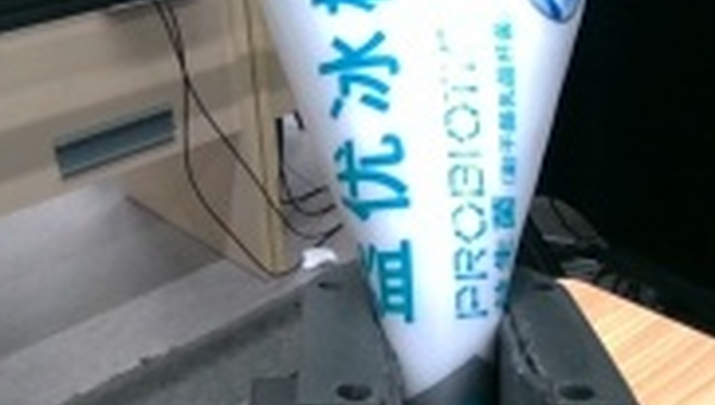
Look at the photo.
**Question:** Need the closer of pixel [9, 233] and pixel [190, 391] to the camera.
**Answer:** pixel [190, 391]

**Question:** Tell me how far it is between pixel [693, 292] and pixel [131, 347]. Report lengths in feet.
**Answer:** 3.1 ft

**Question:** How far from the camera would you say pixel [131, 347] is? Report lengths in feet.
**Answer:** 4.8 ft

**Question:** Let me check the distance from pixel [9, 233] to pixel [190, 391]. Report lengths in feet.
**Answer:** 2.4 ft

**Question:** Depth of pixel [693, 292] from the viewer? Report lengths in feet.
**Answer:** 4.5 ft

**Question:** Determine whether pixel [127, 135] is located at a distance greater than 3 ft from the camera. Write 1 for yes and 0 for no.
**Answer:** 1

**Question:** how far away is pixel [681, 257] from the camera in this shot
Report lengths in feet.
**Answer:** 4.4 ft

